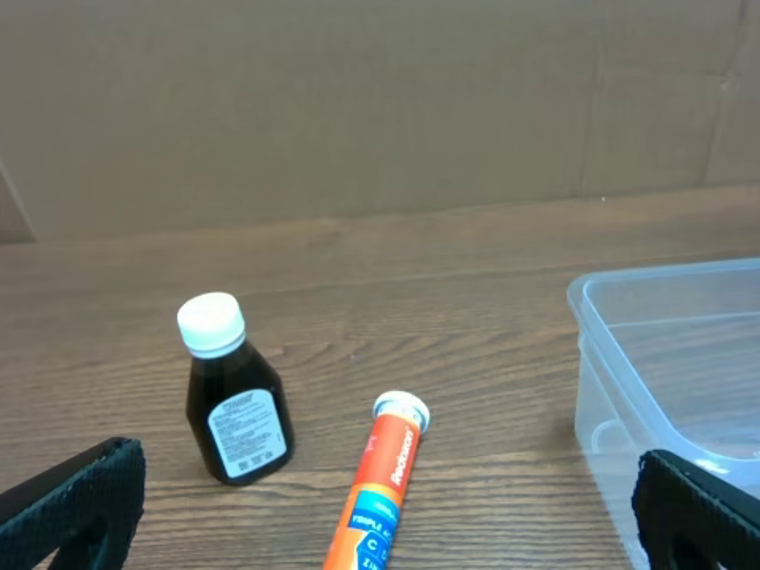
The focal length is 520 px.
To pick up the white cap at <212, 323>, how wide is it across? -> 0.029 metres
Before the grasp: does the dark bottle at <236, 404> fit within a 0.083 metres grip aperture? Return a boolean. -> true
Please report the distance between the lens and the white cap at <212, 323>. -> 0.252 metres
